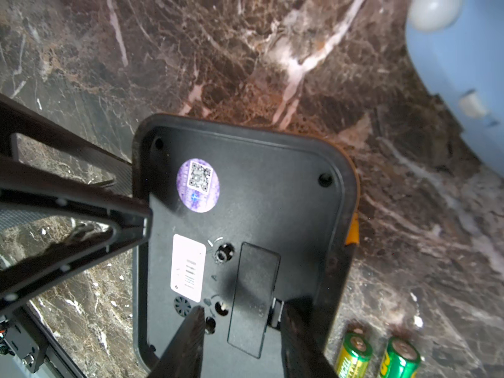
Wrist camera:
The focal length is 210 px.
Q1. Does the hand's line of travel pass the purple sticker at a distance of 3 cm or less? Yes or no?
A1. No.

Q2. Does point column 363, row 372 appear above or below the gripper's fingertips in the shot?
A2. Below.

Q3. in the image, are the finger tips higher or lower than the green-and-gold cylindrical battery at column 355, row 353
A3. Higher.

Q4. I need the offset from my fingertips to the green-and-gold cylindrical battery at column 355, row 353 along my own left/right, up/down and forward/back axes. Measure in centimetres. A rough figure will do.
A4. 6 cm to the right, 3 cm down, 0 cm forward.

